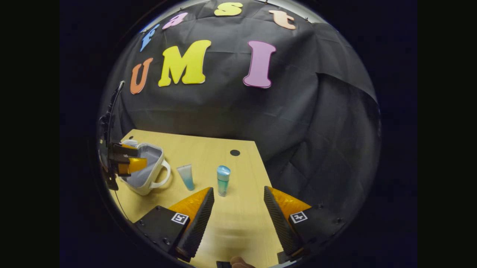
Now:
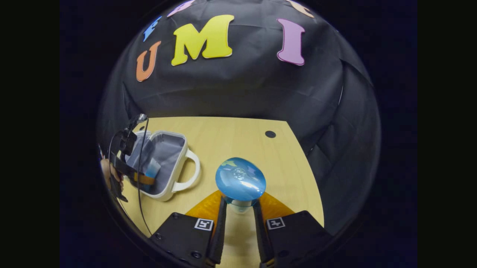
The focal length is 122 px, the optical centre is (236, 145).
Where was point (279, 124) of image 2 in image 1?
[245, 144]
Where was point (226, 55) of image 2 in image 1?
[200, 82]
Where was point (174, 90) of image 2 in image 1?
[158, 110]
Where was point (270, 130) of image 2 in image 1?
[235, 149]
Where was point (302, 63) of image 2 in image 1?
[268, 85]
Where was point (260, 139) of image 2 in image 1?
[225, 157]
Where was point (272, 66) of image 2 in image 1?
[238, 91]
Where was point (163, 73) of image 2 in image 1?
[152, 91]
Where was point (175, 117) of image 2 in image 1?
[157, 133]
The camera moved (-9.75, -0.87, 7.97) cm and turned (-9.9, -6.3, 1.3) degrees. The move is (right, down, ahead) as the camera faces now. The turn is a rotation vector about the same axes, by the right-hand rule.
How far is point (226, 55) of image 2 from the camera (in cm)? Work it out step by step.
Match in image 1: (200, 82)
Lens distortion: too large to triangulate
Depth by eye ≈ 43.2 cm
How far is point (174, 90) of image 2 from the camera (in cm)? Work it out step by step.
Match in image 1: (158, 110)
Lens distortion: too large to triangulate
Depth by eye ≈ 58.5 cm
